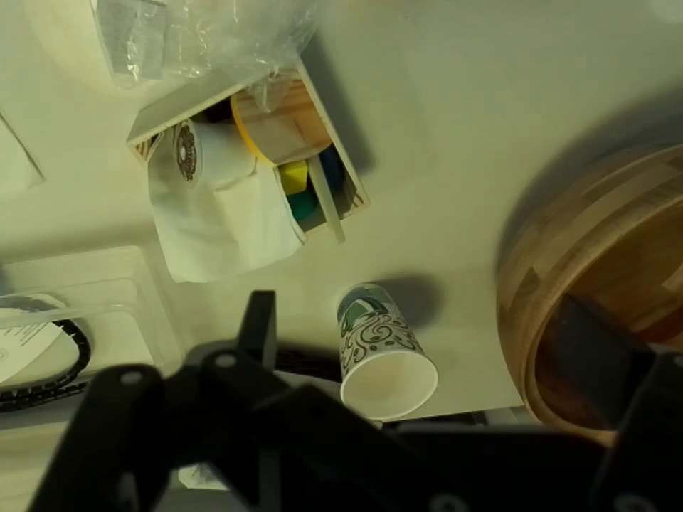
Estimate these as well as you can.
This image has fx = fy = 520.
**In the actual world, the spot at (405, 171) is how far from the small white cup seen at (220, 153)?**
Around 6.9 inches, point to point.

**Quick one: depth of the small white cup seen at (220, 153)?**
About 14.4 inches.

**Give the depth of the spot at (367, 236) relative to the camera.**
Depth: 19.9 inches.

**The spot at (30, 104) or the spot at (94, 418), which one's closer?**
I'd say the spot at (94, 418).

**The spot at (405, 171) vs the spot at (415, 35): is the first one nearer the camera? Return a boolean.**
false

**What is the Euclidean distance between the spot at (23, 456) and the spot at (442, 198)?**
Close to 19.3 inches.

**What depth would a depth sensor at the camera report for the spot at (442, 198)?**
Estimated at 19.4 inches.

